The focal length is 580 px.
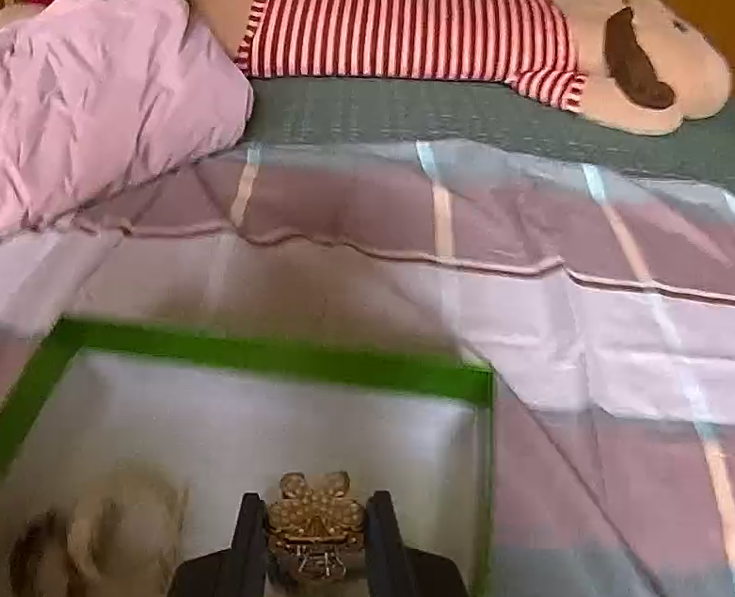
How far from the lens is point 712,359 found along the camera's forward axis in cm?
43.6

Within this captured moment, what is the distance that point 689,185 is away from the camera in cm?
63.6

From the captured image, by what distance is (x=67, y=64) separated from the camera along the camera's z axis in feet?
1.82

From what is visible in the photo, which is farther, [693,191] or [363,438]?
[693,191]

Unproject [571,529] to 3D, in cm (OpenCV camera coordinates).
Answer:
(12.5, 13.4, 31.2)

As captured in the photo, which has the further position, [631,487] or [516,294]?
[516,294]

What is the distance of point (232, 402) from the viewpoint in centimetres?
36.9

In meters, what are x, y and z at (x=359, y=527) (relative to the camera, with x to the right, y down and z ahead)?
(-0.001, 0.047, 0.113)

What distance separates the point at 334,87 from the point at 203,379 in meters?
0.63

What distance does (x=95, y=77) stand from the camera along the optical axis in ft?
1.83

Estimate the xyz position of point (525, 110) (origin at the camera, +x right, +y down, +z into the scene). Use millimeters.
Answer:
(240, -286, 825)

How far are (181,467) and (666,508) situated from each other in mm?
321

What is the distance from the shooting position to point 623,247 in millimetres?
554

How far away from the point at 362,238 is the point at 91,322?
27.2 centimetres

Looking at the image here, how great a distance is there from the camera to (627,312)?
47.8cm

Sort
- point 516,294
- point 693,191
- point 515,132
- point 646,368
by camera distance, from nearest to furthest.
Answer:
point 646,368 → point 516,294 → point 693,191 → point 515,132

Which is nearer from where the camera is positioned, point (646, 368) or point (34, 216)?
point (646, 368)

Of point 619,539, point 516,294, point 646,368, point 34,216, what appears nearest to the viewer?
point 619,539

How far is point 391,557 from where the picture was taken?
0.09m

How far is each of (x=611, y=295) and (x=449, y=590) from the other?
1.511 ft

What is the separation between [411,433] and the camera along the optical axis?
361mm

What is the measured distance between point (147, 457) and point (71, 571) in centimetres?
9.3

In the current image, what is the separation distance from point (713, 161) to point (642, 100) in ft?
0.47
